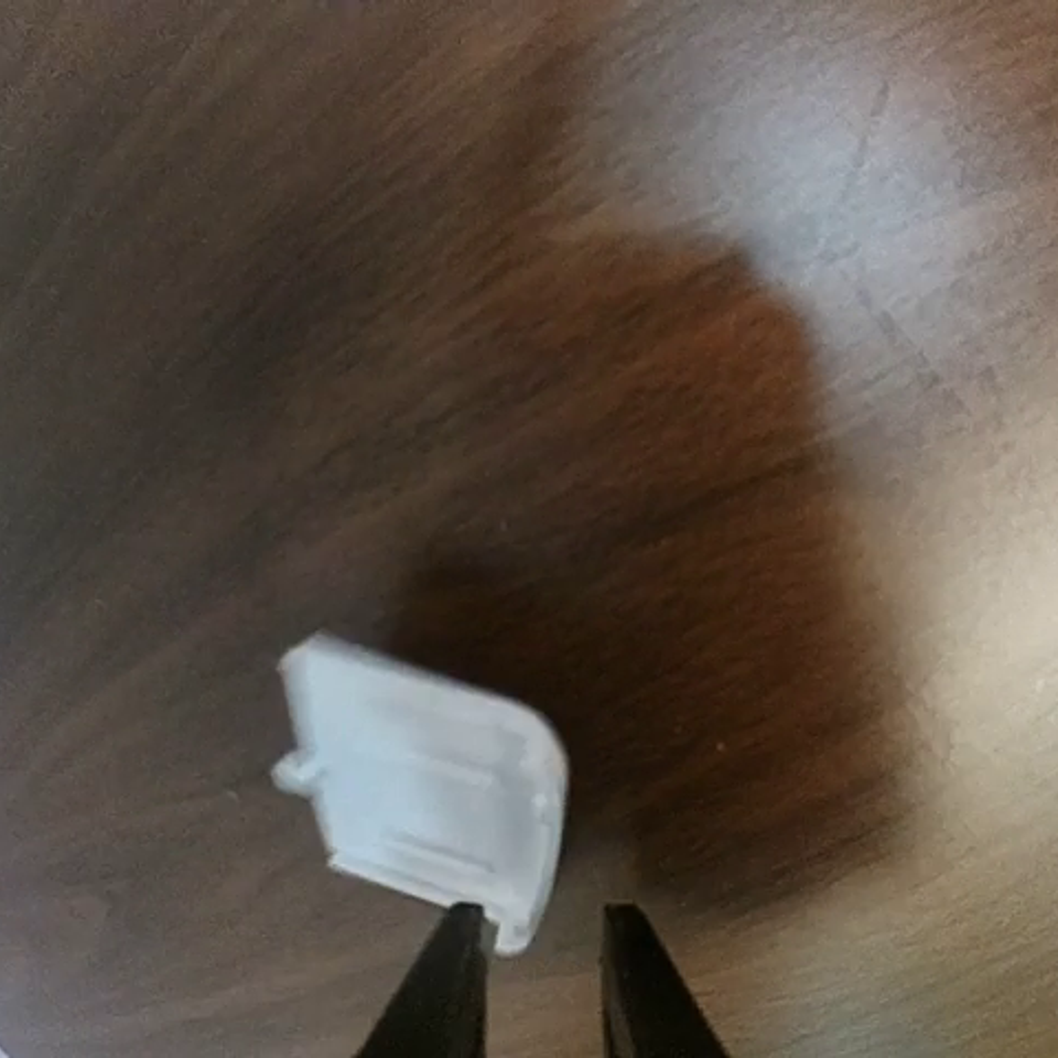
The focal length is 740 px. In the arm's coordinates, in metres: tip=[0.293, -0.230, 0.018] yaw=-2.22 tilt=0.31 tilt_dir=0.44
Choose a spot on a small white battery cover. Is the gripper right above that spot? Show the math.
Small white battery cover: pixel (419, 794)
Going straight down, the gripper lands at: (564, 888)
Gap right in the image ≈ -0.021 m
Gap up in the image ≈ 0.015 m
Image right, in the arm's axes = (cos(yaw), sin(yaw)) = (cos(-2.22), sin(-2.22)) = (-0.605, -0.797)
Image up, in the arm's axes = (-sin(yaw), cos(yaw)) = (0.797, -0.605)
Move = gap right × image right + gap up × image up = -0.021 × (-0.605, -0.797) + 0.015 × (0.797, -0.605) = (0.025, 0.008) m
Target = tip + move = (0.293, -0.230) + (0.025, 0.008) = (0.318, -0.222) m
Length of the move = √(0.025² + 0.008²) = 0.026 m
Lined up (within 0.02 m)? 0.026 ≥ 0.02, so no
